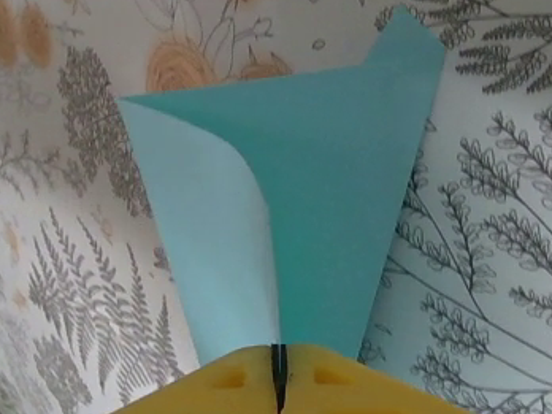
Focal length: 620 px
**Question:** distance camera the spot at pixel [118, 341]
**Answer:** 0.301 m

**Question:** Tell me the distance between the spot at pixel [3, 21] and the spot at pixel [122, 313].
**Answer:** 0.150 m

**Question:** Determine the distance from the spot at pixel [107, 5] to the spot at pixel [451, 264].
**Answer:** 0.152 m

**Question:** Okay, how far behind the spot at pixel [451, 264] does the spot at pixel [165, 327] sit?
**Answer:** 0.114 m

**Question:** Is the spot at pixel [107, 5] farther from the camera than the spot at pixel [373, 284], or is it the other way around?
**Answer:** the spot at pixel [107, 5]

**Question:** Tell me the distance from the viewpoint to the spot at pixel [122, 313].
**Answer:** 0.288 m

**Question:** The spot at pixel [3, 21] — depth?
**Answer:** 0.288 m

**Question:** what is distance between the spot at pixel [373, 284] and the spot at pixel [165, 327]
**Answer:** 0.136 m

